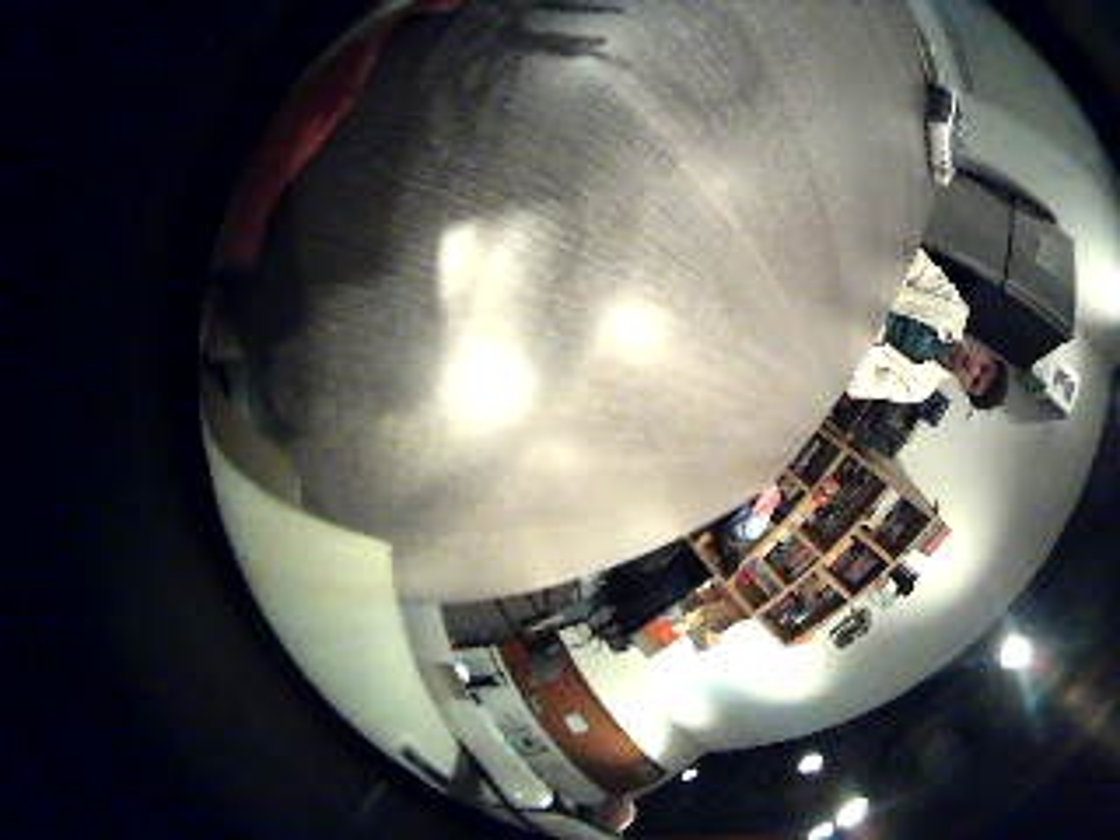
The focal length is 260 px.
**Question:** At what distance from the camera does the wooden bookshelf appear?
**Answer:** Approx. 1.521 meters.

